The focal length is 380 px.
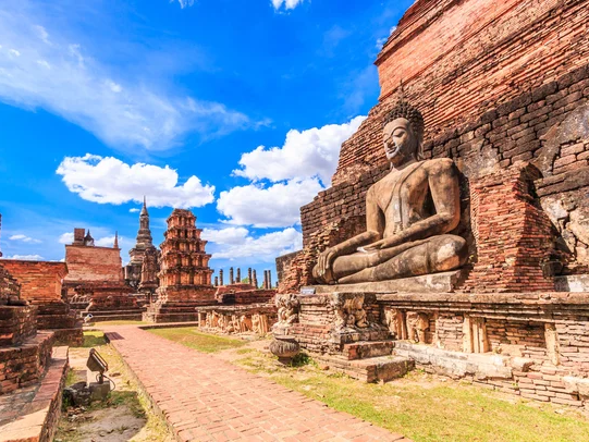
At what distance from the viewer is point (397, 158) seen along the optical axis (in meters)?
7.35

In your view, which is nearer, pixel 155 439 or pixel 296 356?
pixel 155 439

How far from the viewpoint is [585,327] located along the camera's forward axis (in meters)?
3.39

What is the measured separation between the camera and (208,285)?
2028 cm

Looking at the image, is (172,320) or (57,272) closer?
(57,272)

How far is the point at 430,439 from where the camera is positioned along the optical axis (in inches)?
113

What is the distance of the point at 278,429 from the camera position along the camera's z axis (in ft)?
10.0

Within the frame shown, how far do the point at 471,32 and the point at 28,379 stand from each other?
40.2 feet

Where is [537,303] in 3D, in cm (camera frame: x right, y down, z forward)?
(235, 80, 368)

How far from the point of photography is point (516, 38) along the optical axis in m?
8.37

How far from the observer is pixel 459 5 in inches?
436

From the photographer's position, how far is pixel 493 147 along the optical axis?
6610 mm

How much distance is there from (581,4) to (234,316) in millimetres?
10568

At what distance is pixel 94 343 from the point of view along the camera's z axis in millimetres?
10356

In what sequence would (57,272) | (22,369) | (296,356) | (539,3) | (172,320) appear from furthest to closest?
1. (172,320)
2. (57,272)
3. (539,3)
4. (296,356)
5. (22,369)

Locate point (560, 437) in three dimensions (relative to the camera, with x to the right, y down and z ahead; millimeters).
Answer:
(1975, 1608, 2829)

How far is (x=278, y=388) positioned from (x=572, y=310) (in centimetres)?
304

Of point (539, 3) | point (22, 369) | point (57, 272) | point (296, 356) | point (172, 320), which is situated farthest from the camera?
point (172, 320)

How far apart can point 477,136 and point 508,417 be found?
16.7 ft

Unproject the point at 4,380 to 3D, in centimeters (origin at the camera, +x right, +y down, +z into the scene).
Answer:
(-280, 154, 360)

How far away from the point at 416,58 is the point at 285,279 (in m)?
8.54

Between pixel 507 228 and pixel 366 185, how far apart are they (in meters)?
4.20

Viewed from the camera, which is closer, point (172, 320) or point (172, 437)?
point (172, 437)
